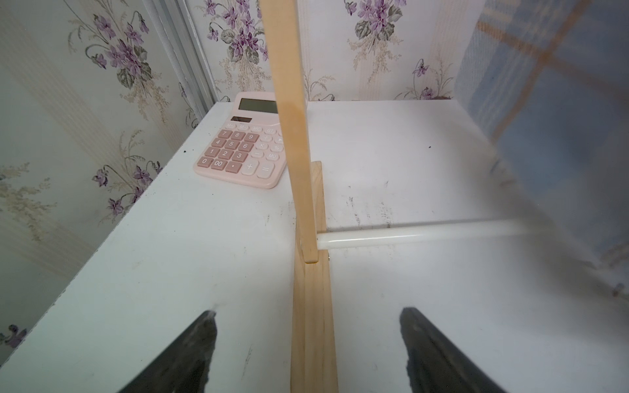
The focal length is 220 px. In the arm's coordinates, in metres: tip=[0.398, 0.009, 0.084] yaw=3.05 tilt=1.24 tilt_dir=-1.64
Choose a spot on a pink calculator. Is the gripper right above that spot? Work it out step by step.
Pink calculator: pixel (243, 157)
Spot straight below the gripper: (317, 352)
Gap right in the image ~ -0.088 m
Gap up in the image ~ 0.193 m
Image right, in the arm's axes = (cos(yaw), sin(yaw)) = (cos(3.05), sin(3.05)) = (-0.996, 0.091)
Image up, in the arm's axes = (-sin(yaw), cos(yaw)) = (-0.091, -0.996)
Move = gap right * image right + gap up * image up = -0.088 * (-0.996, 0.091) + 0.193 * (-0.091, -0.996) = (0.070, -0.200) m
Target = tip + move = (0.398, 0.009) + (0.070, -0.200) = (0.468, -0.191) m
Distance to move = sqrt(0.070**2 + (-0.200)**2) = 0.212 m
Lined up (within 0.02 m)? 0.212 >= 0.02, so no
